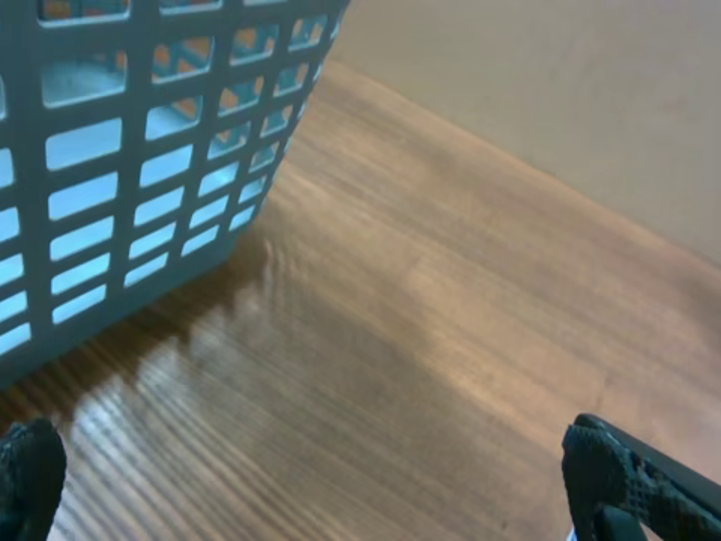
Operator: Distance from the jaw tips to the basket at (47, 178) along the approach axis (millimetres)?
Robot: 77 millimetres
Operator: Align with the basket: left or right?
Robot: left
Operator: How much up or down, in end-effector terms, separates the jaws' aim from the basket (millimetres)?
Robot: 32 millimetres up
